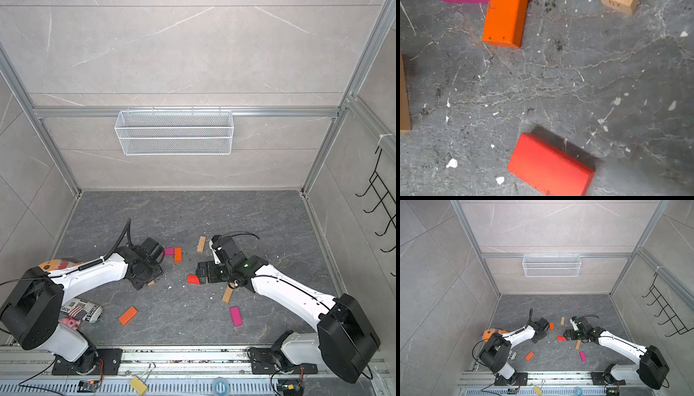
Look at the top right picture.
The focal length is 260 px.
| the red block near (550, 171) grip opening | 32 mm. |
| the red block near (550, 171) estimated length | 61 mm. |
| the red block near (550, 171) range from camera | 186 mm. |
